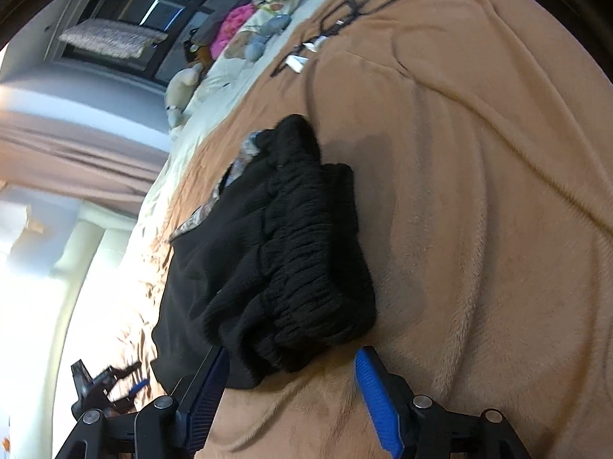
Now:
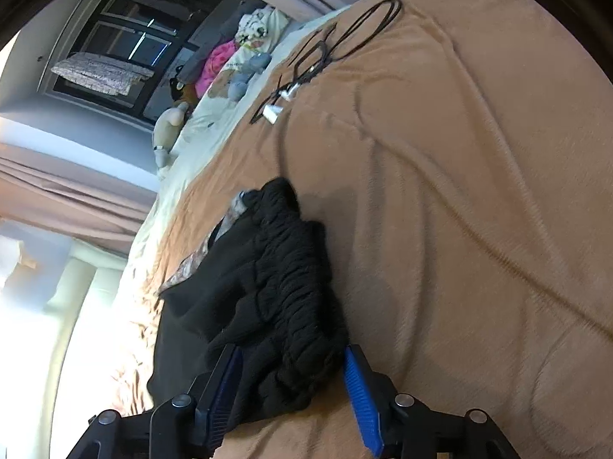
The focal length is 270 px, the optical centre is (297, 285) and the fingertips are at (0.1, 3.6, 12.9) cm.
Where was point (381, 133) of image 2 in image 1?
[424, 75]
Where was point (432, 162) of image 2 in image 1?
[484, 101]
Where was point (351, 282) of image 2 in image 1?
[385, 232]
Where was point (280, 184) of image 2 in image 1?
[296, 122]
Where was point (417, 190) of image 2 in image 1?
[469, 127]
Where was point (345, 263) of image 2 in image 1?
[378, 211]
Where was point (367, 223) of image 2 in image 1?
[408, 166]
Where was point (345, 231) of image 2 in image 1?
[381, 175]
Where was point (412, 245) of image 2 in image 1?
[465, 186]
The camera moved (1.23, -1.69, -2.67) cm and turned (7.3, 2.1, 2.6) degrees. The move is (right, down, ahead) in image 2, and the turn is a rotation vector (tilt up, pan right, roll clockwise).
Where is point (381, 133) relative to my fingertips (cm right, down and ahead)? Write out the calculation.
In image 1: (424, 75)
Lens distortion: too large to triangulate
Estimated depth ≈ 18.1 cm
Right of the camera ≈ 6.7 cm
Down from the camera ≈ -12.0 cm
From the fingertips = (right, down, depth) - fingertips = (6.7, -12.0, 18.1) - (0.1, 3.6, 12.9) = (6.6, -15.6, 5.2) cm
If I closed now, would that point be between the fingertips? no
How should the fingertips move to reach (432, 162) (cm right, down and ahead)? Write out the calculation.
In image 1: (484, 101)
Lens distortion: too large to triangulate
Estimated depth ≈ 13.8 cm
Right of the camera ≈ 8.3 cm
Down from the camera ≈ -7.6 cm
From the fingertips = (right, down, depth) - fingertips = (8.3, -7.6, 13.8) - (0.1, 3.6, 12.9) = (8.2, -11.2, 0.9) cm
If I closed now, would that point be between the fingertips? no
